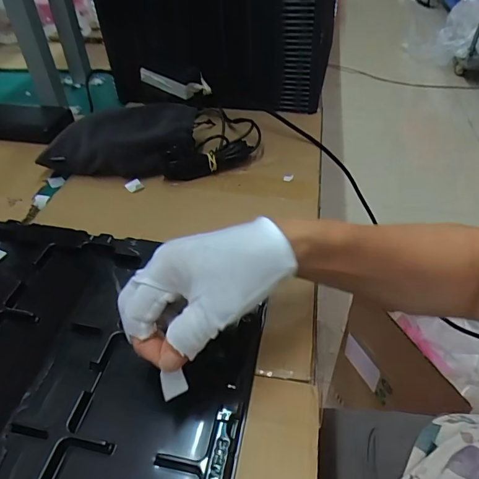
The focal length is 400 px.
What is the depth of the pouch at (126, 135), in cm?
51.2
